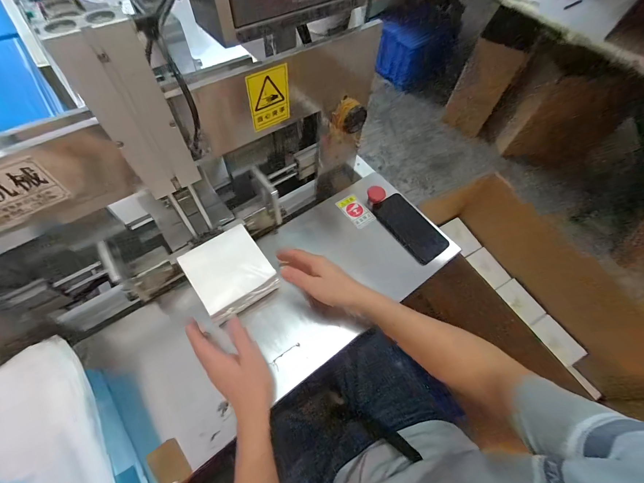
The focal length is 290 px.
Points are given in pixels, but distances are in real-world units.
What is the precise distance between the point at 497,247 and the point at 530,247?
0.106 meters

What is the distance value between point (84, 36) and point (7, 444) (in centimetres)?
45.2

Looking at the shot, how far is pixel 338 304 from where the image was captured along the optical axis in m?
0.430

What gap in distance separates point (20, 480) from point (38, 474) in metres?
0.017

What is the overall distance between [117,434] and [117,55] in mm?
434

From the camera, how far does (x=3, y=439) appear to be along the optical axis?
33.6 cm

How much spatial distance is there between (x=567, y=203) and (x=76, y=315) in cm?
95.9

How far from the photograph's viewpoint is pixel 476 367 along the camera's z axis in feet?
1.335

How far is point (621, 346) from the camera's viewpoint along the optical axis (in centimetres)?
66.4

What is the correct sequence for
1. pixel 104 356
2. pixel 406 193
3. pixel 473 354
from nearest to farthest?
pixel 473 354 → pixel 104 356 → pixel 406 193

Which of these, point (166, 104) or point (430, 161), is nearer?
point (166, 104)

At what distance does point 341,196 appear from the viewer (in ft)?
2.437

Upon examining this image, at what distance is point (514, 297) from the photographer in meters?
0.841

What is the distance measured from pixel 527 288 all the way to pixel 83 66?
0.993m

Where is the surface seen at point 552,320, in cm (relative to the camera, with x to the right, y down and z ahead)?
(62.8, 21.6, 78.1)

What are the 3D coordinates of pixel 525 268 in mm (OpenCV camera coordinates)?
(551, 73, 776)

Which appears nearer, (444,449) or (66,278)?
(66,278)

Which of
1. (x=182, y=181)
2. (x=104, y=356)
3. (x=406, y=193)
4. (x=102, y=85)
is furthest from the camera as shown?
(x=406, y=193)

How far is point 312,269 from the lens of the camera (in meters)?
0.435

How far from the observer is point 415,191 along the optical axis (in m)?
1.506

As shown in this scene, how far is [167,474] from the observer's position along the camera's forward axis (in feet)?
1.221

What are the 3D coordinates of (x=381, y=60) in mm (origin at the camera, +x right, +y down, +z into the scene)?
(405, -1232, 1949)

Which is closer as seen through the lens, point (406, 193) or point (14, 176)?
point (14, 176)
